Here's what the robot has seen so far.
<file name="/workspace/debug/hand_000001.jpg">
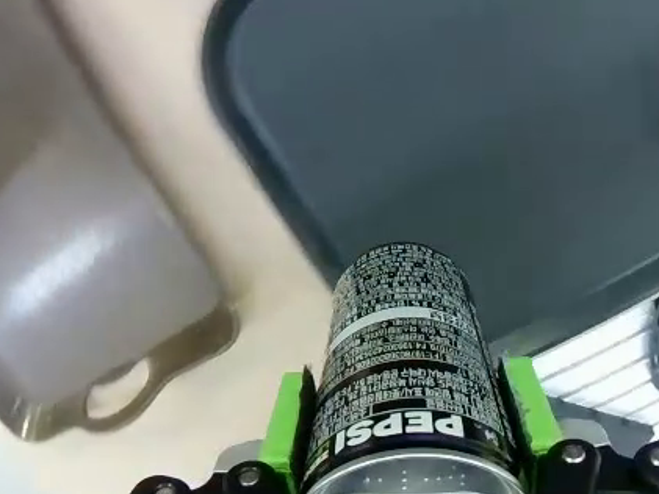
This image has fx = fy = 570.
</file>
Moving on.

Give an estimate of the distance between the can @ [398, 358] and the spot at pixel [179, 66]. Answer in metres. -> 0.240 meters.
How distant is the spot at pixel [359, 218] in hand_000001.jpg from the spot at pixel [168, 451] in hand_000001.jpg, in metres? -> 0.257 meters.
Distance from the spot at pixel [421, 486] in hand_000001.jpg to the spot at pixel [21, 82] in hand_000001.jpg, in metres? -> 0.346 meters.
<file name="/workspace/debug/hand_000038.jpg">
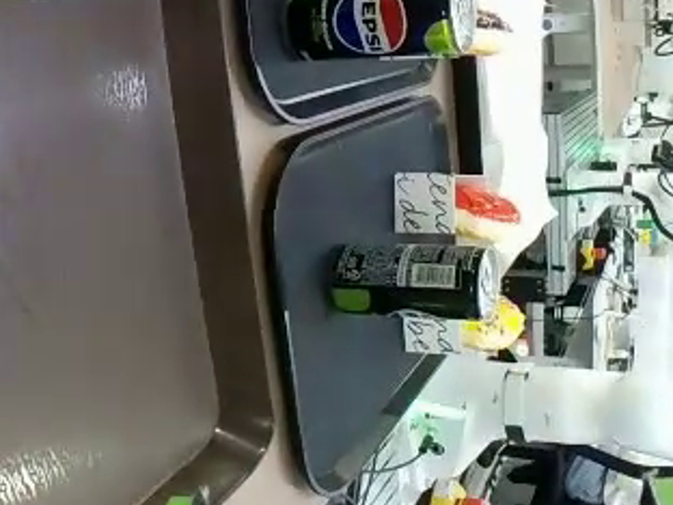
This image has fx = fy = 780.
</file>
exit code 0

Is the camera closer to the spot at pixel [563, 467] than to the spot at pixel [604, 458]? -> No.
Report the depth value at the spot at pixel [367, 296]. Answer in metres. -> 0.544 meters.
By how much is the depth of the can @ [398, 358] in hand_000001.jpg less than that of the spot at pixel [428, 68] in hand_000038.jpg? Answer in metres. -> 0.589 meters.
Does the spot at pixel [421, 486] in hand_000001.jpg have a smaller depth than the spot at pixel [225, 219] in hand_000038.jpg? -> Yes.
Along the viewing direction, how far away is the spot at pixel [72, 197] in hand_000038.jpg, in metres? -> 0.331 meters.
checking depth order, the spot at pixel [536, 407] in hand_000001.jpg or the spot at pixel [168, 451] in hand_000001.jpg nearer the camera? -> The spot at pixel [536, 407] in hand_000001.jpg.
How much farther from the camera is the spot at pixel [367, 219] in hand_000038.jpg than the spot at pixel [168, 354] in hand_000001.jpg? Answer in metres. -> 0.248 meters.
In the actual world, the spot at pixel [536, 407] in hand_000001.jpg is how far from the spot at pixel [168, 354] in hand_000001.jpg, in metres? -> 0.301 meters.
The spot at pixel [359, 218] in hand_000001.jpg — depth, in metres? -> 0.316 meters.
